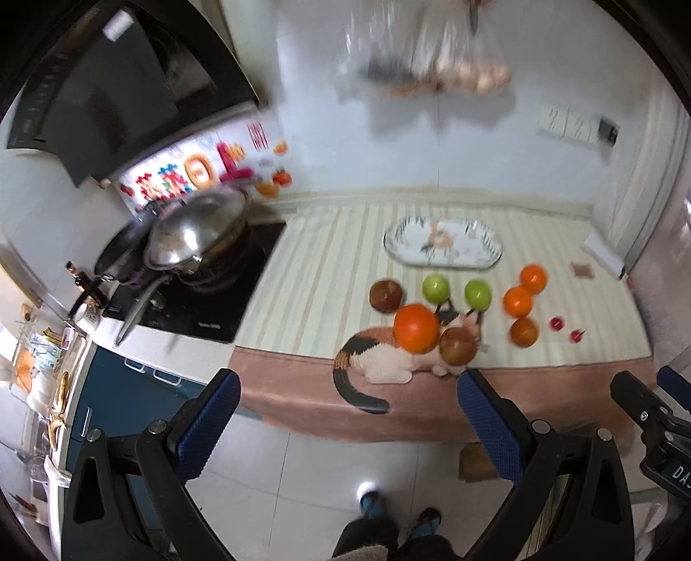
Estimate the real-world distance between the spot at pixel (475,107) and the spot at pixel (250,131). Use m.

0.555

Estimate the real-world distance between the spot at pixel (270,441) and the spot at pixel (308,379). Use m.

0.901

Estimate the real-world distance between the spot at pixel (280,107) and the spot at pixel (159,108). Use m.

0.291

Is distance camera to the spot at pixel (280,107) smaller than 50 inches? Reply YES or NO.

YES

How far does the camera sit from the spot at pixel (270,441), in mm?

1075

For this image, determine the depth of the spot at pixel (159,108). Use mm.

323

